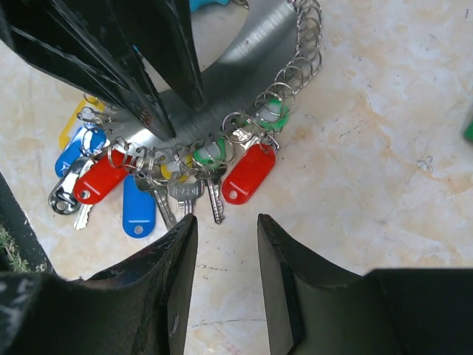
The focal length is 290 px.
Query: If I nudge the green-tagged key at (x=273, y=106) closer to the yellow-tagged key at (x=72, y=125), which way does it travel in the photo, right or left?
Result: left
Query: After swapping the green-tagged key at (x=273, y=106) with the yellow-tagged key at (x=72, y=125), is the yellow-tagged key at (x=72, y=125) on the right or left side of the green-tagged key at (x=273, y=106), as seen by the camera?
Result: right
